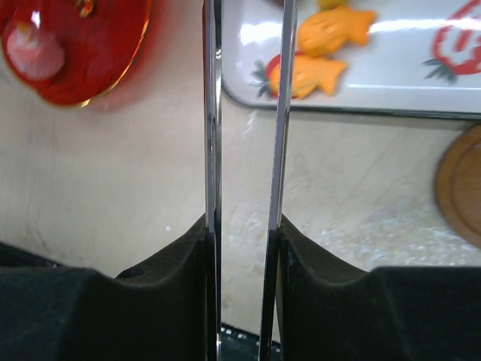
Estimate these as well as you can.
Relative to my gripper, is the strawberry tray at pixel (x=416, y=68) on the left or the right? Right
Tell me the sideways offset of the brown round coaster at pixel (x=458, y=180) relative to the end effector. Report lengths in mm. Right: 166 millimetres
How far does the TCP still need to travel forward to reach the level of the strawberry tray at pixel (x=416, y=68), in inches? ~5.3 inches
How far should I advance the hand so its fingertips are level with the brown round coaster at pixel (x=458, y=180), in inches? ~2.5 inches
